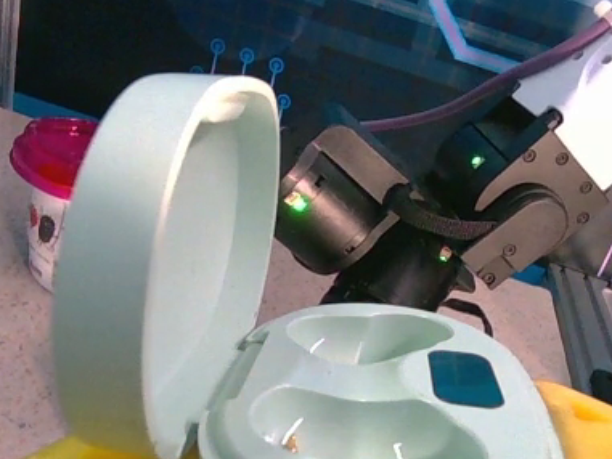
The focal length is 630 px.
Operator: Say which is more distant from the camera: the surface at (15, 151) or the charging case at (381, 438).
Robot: the surface at (15, 151)
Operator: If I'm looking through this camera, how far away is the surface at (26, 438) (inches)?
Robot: 14.5in
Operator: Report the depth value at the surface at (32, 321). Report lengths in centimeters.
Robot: 45.1cm
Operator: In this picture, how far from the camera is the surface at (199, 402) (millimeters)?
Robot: 69mm
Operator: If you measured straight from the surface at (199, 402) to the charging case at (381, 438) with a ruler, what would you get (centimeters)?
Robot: 2.0cm
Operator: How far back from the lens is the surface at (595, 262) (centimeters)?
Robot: 72.2cm
